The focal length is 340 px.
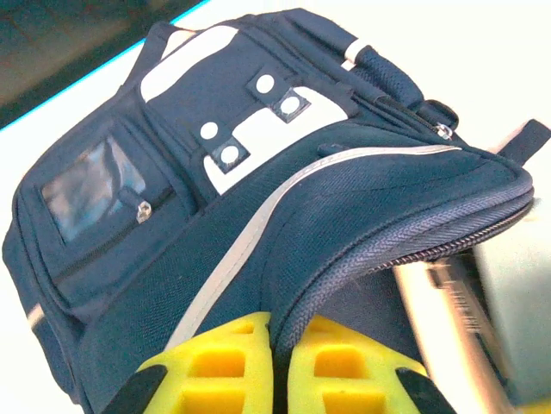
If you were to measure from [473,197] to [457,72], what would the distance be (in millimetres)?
347

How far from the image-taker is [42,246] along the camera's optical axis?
25.6cm

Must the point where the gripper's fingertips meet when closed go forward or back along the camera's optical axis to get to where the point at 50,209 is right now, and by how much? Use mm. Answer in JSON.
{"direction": "forward", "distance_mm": 176}

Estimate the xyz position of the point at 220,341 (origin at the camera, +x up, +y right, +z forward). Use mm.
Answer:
(-29, -12, 72)

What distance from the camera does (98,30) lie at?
0.410 meters

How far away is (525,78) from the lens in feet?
1.150

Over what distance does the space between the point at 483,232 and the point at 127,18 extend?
47.7 centimetres

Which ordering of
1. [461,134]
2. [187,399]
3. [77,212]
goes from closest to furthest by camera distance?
[187,399], [77,212], [461,134]

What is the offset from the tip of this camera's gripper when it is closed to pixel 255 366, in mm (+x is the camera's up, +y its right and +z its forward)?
(4, -5, -30)

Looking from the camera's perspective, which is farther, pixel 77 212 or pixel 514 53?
pixel 514 53

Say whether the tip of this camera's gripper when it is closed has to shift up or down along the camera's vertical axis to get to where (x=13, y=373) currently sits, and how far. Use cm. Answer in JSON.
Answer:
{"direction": "down", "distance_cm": 12.2}

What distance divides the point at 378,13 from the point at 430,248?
41.2 cm

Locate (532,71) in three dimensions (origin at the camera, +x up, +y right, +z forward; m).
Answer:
(0.144, 0.273, 0.353)

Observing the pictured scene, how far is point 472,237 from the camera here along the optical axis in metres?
0.084

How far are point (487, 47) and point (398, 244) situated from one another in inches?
15.88

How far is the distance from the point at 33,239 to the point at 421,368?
293mm

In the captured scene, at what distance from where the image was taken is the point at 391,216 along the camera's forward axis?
0.080m

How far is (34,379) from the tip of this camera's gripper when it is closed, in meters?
0.335

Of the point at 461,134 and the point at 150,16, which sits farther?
the point at 150,16

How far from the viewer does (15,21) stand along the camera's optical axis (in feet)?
1.169

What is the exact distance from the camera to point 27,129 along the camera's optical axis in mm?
407

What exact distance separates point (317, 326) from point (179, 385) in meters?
0.034

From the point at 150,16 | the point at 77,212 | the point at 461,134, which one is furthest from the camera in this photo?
the point at 150,16

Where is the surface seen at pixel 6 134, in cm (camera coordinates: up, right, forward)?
(8.9, -33.2, 40.9)

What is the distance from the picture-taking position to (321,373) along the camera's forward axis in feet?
0.237

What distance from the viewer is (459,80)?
359mm

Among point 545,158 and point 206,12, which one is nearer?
point 545,158
